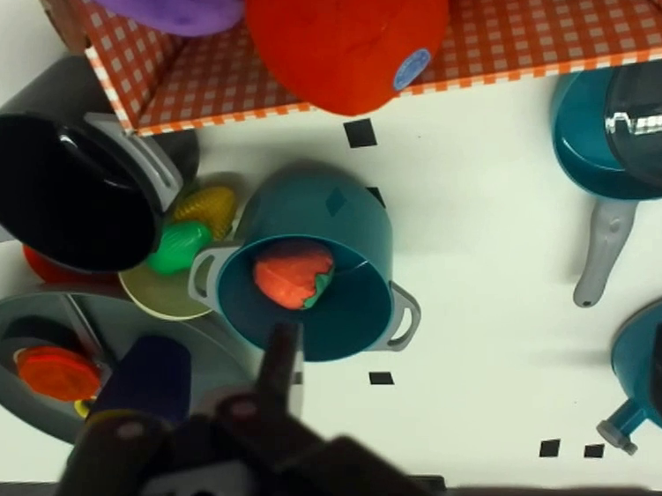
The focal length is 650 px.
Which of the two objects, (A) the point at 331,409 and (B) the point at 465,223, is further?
(A) the point at 331,409

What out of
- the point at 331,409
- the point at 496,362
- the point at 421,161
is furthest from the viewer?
the point at 331,409

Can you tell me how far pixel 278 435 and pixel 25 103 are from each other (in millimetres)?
297

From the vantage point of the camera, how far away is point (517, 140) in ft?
1.373

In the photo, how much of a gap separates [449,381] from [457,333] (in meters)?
0.064

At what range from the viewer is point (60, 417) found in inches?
24.32

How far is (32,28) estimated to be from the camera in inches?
15.80

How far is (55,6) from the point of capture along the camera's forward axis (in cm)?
26.2

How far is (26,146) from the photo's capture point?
1.339 ft

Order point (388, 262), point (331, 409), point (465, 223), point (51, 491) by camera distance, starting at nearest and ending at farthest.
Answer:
1. point (388, 262)
2. point (465, 223)
3. point (331, 409)
4. point (51, 491)

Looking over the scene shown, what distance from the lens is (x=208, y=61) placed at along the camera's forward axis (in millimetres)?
341

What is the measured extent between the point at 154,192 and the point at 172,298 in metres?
0.116

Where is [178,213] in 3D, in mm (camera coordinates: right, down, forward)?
(-103, -23, 442)

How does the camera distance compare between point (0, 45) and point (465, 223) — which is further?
point (465, 223)

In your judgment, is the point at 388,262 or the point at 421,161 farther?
the point at 421,161

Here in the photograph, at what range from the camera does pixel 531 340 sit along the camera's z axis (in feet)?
1.766

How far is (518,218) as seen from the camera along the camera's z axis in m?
0.458

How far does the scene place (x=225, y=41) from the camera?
0.351 metres

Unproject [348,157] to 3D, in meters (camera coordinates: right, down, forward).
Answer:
(0.012, -0.062, 0.439)

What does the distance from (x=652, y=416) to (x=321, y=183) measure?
30.4 cm

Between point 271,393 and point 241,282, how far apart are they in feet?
1.098

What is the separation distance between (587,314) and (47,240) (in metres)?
0.401

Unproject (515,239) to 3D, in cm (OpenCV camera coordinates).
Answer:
(13.5, -0.6, 47.1)
